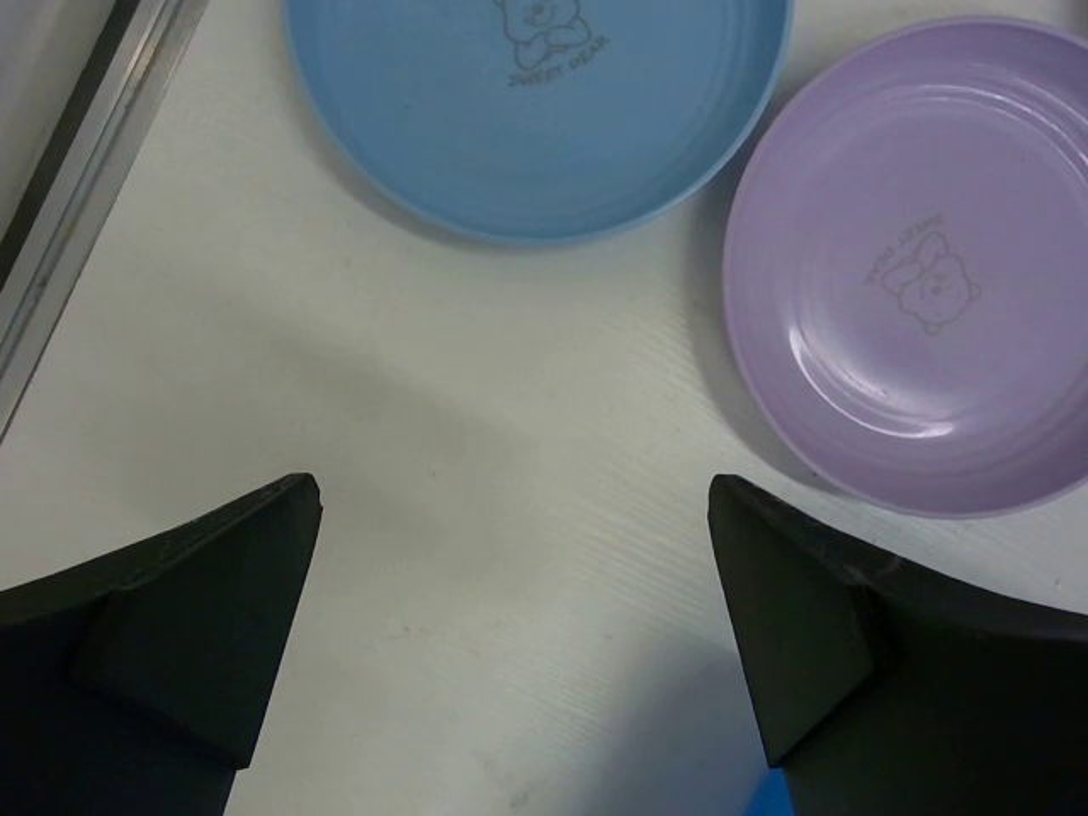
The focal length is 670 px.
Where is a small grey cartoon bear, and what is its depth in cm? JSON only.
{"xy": [930, 284], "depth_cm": 28.5}
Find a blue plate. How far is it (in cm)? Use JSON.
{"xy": [515, 119], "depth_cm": 27.8}
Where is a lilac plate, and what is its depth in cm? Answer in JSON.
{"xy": [908, 238], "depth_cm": 28.3}
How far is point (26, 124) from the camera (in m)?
0.31
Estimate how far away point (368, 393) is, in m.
0.29
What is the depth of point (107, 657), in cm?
7.6
